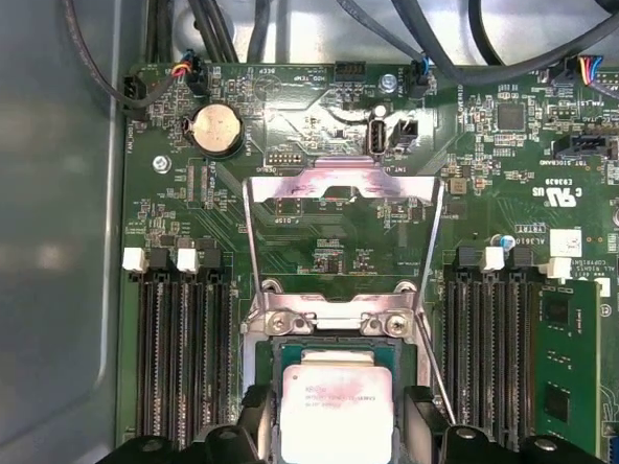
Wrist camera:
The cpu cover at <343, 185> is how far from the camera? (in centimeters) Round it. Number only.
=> 17
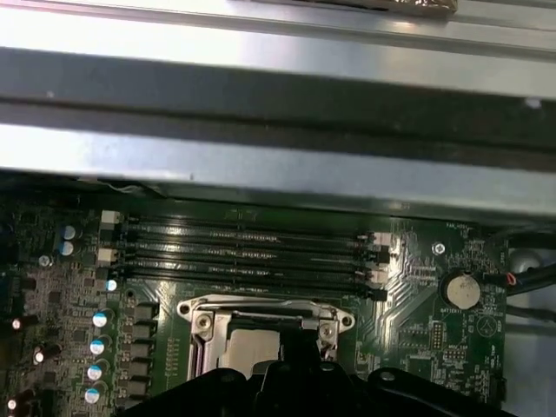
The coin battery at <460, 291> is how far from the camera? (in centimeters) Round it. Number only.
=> 20
